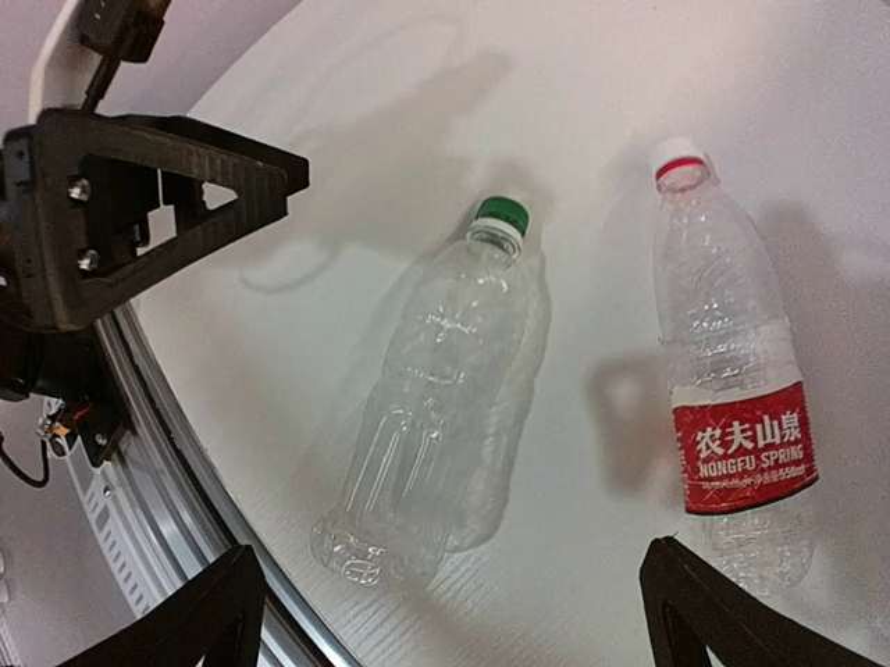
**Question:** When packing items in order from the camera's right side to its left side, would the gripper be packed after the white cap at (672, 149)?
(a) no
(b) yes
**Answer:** b

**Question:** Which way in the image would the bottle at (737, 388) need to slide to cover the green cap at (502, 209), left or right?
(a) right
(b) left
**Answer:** b

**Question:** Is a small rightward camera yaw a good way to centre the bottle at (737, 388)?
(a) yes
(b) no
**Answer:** a

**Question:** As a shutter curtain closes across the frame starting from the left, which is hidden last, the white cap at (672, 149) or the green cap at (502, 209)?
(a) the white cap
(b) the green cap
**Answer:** a

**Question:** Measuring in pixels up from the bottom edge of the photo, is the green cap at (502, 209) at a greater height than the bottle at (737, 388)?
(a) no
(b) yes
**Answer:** b

